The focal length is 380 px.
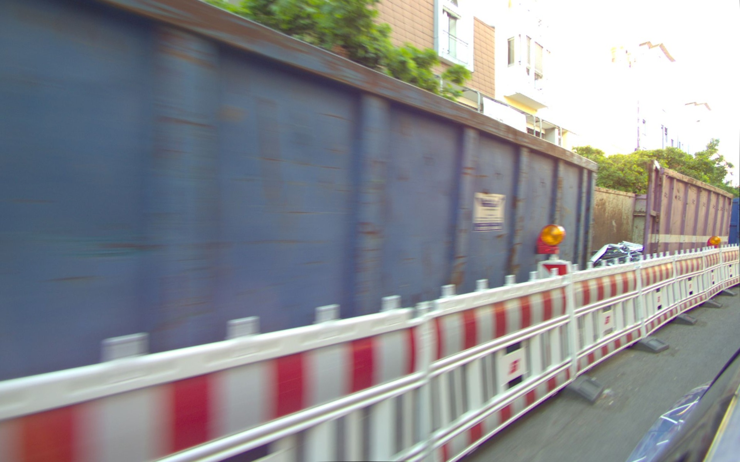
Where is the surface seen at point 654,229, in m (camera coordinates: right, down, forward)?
(5.24, 0.05, 6.93)

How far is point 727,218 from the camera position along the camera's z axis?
10656 mm

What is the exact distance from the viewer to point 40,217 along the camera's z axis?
117cm

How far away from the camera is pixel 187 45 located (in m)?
1.27

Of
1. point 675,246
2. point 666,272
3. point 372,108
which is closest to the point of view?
point 372,108

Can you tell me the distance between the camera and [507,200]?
3.36 meters

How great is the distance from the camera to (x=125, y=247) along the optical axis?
130 centimetres

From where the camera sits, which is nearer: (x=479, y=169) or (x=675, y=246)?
(x=479, y=169)

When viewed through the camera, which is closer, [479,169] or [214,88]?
[214,88]

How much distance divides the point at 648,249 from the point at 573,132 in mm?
21637

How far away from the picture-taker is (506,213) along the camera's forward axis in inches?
133

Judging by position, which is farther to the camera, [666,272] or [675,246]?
[675,246]

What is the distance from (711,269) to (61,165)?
10.8m

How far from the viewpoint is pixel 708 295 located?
770cm

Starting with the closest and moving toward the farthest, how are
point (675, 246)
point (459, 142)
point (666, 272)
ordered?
point (459, 142)
point (666, 272)
point (675, 246)

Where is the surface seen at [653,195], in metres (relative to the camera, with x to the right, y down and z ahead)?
(4.60, -0.48, 6.11)

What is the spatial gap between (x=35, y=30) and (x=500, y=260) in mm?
3208

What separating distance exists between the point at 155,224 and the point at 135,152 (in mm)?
249

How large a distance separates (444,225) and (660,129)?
1786 inches

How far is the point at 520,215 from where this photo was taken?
3477 millimetres

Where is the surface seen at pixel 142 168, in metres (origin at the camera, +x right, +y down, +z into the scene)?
(-0.79, -0.20, 1.37)

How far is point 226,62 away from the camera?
132 centimetres

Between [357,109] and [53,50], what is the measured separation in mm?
1124
